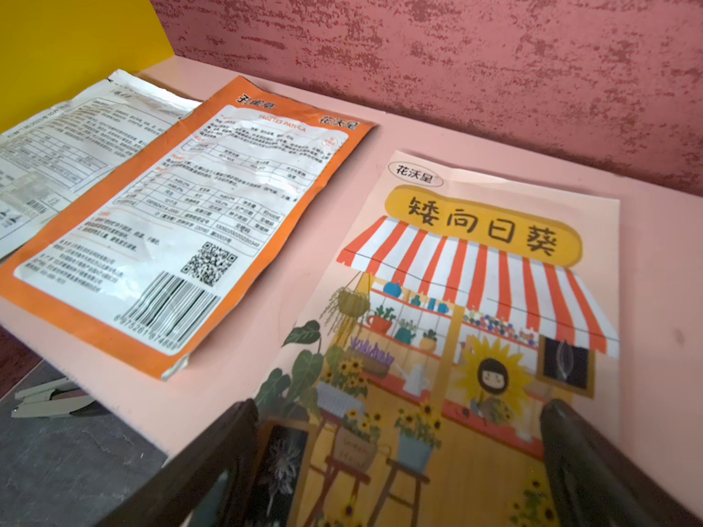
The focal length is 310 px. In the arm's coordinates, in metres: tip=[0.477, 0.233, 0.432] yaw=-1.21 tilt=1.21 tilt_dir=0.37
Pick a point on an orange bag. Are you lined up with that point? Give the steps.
Orange bag: pixel (134, 272)
Spot straight below the gripper: (395, 422)
Gap right in the image ~ -0.110 m
Gap up in the image ~ 0.052 m
Image right, in the arm's axes = (cos(yaw), sin(yaw)) = (cos(-1.21), sin(-1.21)) = (0.353, -0.936)
Image up, in the arm's axes = (-sin(yaw), cos(yaw)) = (0.936, 0.353)
Move = gap right * image right + gap up * image up = -0.110 * (0.353, -0.936) + 0.052 * (0.936, 0.353) = (0.010, 0.121) m
Goal = tip + move = (0.477, 0.233) + (0.010, 0.121) = (0.487, 0.354) m
Distance to move = sqrt(0.010**2 + 0.121**2) = 0.121 m
Lined up (within 0.02 m)? 0.121 >= 0.02, so no
